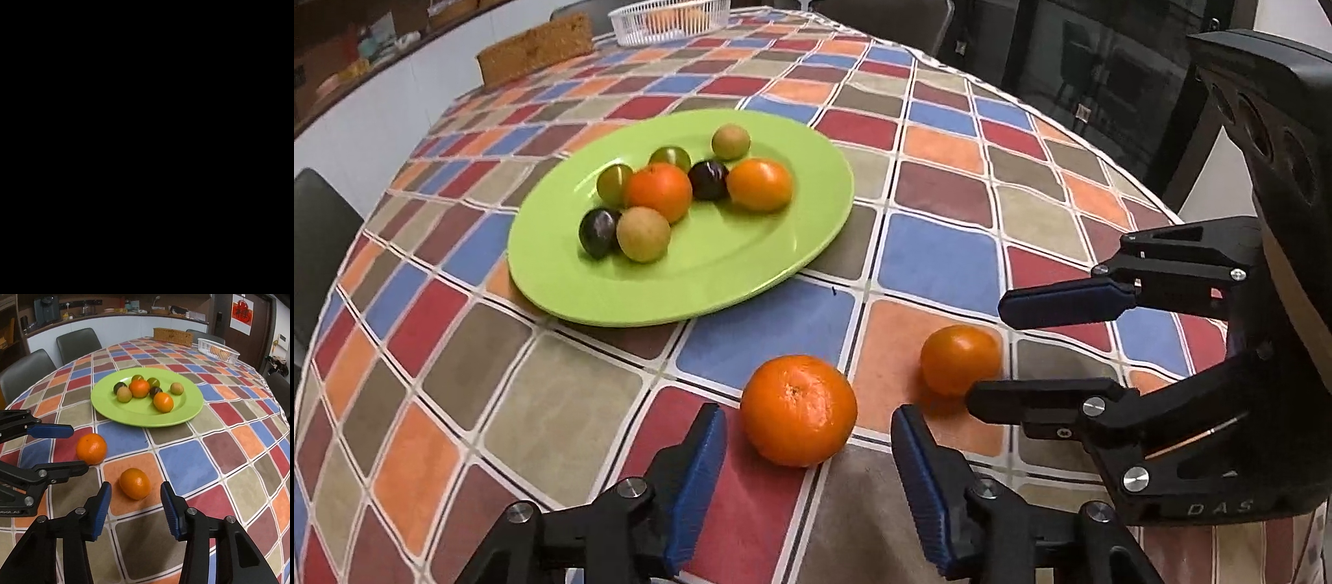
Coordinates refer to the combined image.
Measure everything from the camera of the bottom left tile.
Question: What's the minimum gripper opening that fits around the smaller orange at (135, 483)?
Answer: 3.0 cm

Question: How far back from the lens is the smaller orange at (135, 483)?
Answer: 13.2 cm

